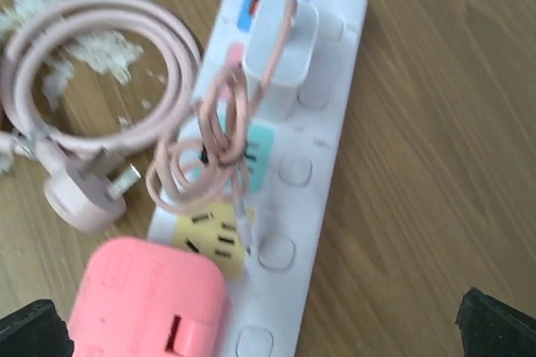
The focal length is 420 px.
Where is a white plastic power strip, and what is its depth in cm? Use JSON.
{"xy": [291, 154], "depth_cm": 20.6}
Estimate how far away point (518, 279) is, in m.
0.234
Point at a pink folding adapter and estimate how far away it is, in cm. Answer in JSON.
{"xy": [145, 324], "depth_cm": 16.3}
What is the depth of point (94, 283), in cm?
16.5
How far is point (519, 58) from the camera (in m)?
0.270
